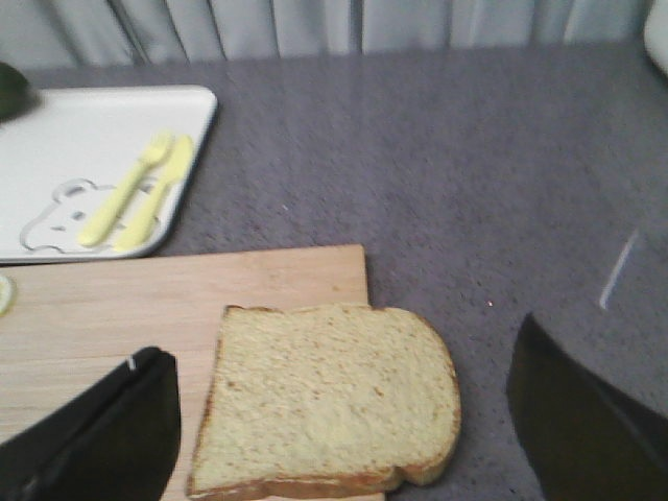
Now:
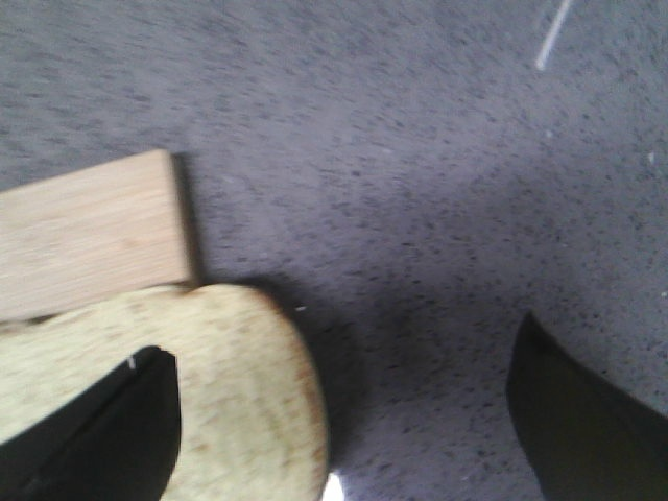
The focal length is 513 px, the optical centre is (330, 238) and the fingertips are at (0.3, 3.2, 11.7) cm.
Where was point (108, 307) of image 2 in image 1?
[328, 308]
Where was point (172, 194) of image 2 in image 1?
[363, 268]
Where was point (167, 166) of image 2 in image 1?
[362, 253]
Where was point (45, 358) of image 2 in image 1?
[287, 327]
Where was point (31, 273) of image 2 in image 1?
[272, 292]
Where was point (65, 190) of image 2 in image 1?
[299, 255]
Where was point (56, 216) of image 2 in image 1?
[291, 267]
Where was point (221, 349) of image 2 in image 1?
[397, 342]
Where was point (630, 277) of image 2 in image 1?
out of view
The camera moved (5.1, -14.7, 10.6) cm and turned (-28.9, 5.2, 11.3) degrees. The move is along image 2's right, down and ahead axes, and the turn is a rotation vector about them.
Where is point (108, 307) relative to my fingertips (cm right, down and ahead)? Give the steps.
Match in image 1: (328, 308)
Lens distortion: small
Without the rotation = (328, 308) rotated by (28.9, -5.2, -11.3) degrees = (267, 45)
Disparity in y = 45 - 307 = -262 px
Pixels from centre = 45 - 238 = -193 px
Depth = (focal length × move down - pixels from centre × move ahead) / disparity = (513 × (-14.7) - (-193) × 10.6) / (-262) = (-7541.1 - (-2045.8)) / (-262) = -5495.3 / (-262) = 21.0 cm
Right of the camera = (x - centre x) × depth / focal length = (108 - 330) × 21.0 / 513 = -9.1 cm
Down from the camera = (y - centre y) × depth / focal length = (307 - 238) × 21.0 / 513 = 2.8 cm
Offset = (right, down, depth) - fingertips = (-9.1, 2.8, 21.0) - (0.3, 3.2, 11.7) = (-9.4, -0.4, 9.3) cm
Between the fingers? no
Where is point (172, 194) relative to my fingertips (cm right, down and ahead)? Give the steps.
Match in image 1: (363, 268)
Lens distortion: small
Without the rotation = (363, 268) rotated by (28.9, -5.2, -11.3) degrees = (295, -9)
Disparity in y = -9 - 194 = -203 px
Pixels from centre = -9 - 238 = -247 px
Depth = (focal length × move down - pixels from centre × move ahead) / disparity = (513 × (-14.7) - (-247) × 10.6) / (-203) = (-7541.1 - (-2618.2)) / (-203) = -4922.9 / (-203) = 24.3 cm
Right of the camera = (x - centre x) × depth / focal length = (172 - 330) × 24.3 / 513 = -7.5 cm
Down from the camera = (y - centre y) × depth / focal length = (194 - 238) × 24.3 / 513 = -2.1 cm
Offset = (right, down, depth) - fingertips = (-7.5, -2.1, 24.3) - (0.3, 3.2, 11.7) = (-7.8, -5.3, 12.6) cm
Between the fingers? no
